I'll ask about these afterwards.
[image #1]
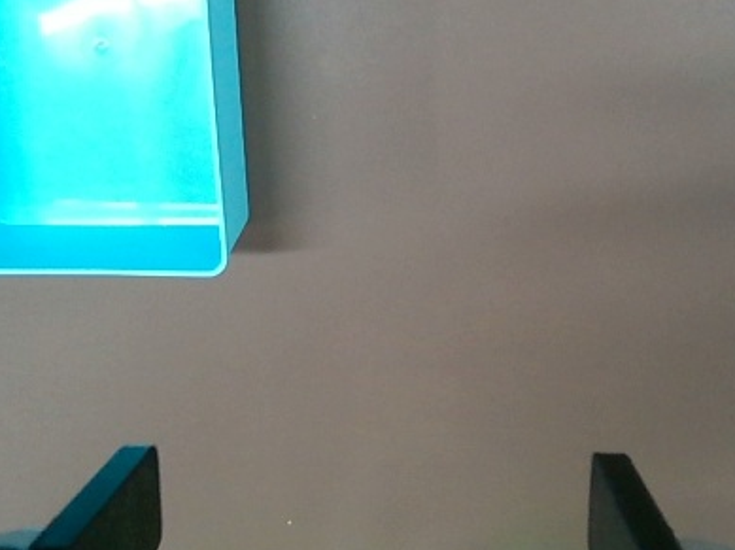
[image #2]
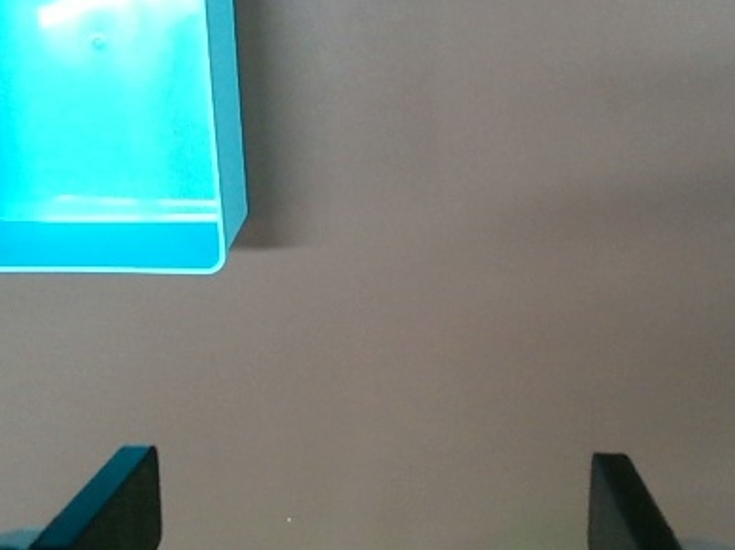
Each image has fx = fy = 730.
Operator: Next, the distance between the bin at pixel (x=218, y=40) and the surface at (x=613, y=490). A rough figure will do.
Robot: As the crow flies, the bin at pixel (x=218, y=40) to the surface at (x=613, y=490) is 489 mm.
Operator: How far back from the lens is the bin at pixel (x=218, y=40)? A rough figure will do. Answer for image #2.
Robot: The camera sees the bin at pixel (x=218, y=40) at a depth of 544 mm.
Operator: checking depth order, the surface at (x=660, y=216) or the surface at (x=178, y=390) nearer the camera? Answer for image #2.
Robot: Between the surface at (x=178, y=390) and the surface at (x=660, y=216), the nearer to the camera turns out to be the surface at (x=660, y=216).
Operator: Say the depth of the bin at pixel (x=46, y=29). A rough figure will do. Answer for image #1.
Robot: The range from the camera to the bin at pixel (x=46, y=29) is 602 mm.
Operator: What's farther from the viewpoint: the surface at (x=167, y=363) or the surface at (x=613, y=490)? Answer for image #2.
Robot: Between the surface at (x=613, y=490) and the surface at (x=167, y=363), the one that lies farther from the camera is the surface at (x=167, y=363).
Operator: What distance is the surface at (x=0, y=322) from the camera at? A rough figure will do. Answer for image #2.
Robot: The camera is separated from the surface at (x=0, y=322) by 689 mm.
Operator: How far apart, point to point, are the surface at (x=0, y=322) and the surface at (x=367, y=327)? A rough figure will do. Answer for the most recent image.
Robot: The surface at (x=0, y=322) and the surface at (x=367, y=327) are 332 mm apart.
